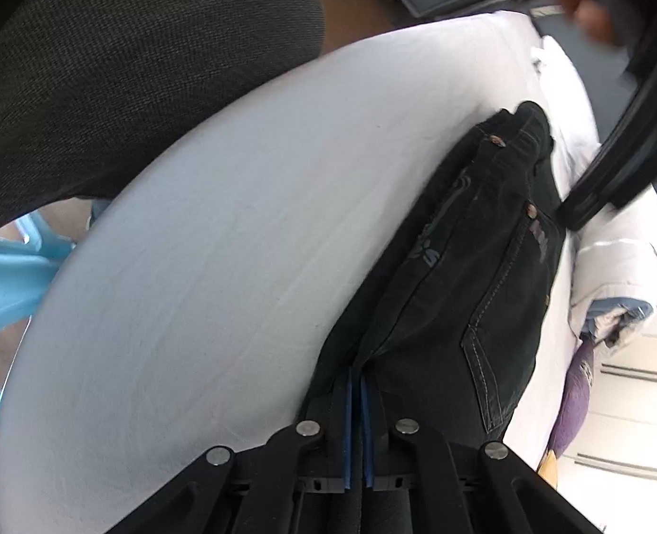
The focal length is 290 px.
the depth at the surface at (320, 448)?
72mm
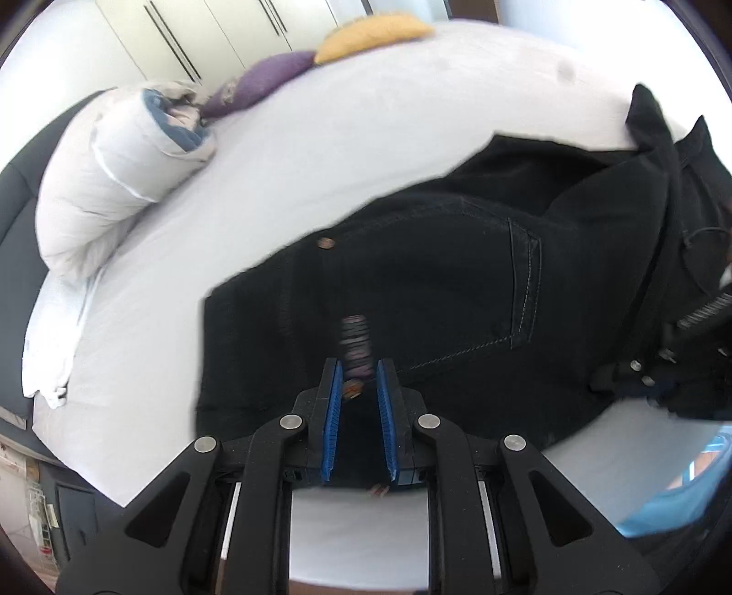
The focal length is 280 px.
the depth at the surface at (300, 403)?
93mm
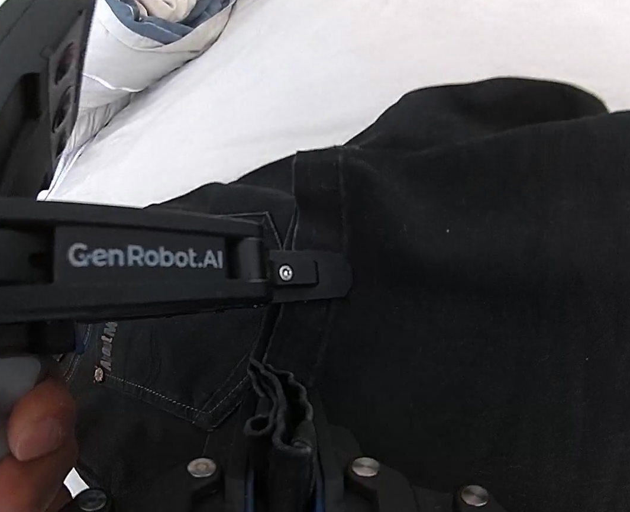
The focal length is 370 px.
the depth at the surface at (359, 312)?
162mm
